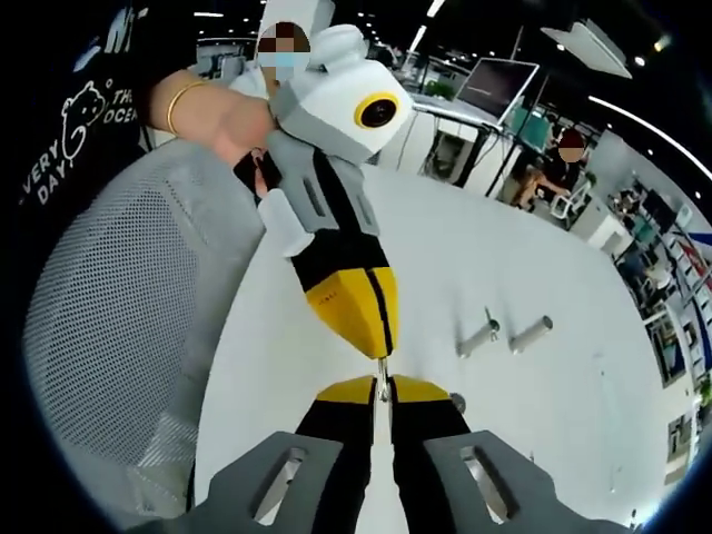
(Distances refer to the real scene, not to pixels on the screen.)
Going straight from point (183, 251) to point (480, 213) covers 21 inches.
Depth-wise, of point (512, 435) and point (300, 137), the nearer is point (300, 137).
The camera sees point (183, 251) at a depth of 8 inches.
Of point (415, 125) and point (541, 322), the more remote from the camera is point (415, 125).
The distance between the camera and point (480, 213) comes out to 18 inches.
